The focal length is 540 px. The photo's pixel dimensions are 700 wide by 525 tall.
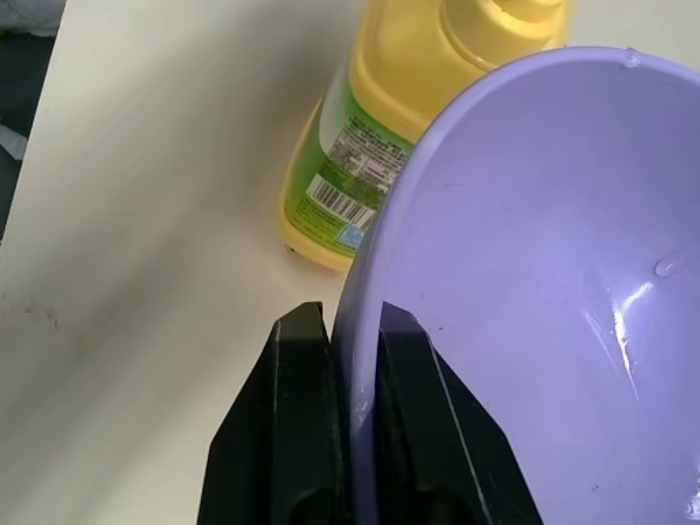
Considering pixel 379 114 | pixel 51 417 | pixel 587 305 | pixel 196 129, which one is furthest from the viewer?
pixel 196 129

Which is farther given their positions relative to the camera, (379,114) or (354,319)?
(379,114)

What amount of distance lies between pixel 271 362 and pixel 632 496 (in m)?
0.116

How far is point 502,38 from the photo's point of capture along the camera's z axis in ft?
0.466

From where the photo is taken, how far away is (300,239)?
0.272 meters

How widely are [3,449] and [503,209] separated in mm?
237

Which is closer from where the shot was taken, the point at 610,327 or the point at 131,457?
the point at 610,327

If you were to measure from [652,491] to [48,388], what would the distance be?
243 mm

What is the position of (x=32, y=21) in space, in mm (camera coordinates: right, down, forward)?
(-615, -468, 1000)

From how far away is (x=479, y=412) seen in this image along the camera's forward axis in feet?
0.219

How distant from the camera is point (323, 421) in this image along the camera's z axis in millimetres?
62

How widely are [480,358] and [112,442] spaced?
0.195 m

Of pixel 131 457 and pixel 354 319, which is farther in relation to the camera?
pixel 131 457

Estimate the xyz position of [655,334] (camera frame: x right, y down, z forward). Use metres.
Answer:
(0.082, 0.019, 0.149)

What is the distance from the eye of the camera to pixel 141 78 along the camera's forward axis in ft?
1.035

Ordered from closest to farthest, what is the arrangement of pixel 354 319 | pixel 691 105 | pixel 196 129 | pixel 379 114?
1. pixel 354 319
2. pixel 691 105
3. pixel 379 114
4. pixel 196 129

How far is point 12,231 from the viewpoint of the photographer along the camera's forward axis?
26.1 cm

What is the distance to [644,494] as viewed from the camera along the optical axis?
5.50 inches

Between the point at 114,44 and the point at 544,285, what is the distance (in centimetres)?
29.5

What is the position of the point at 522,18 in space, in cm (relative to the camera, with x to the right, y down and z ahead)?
(4.3, -6.1, 13.8)

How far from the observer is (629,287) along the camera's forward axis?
148 mm

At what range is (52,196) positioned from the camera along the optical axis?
0.898 ft

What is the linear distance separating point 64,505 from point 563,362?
0.221 meters
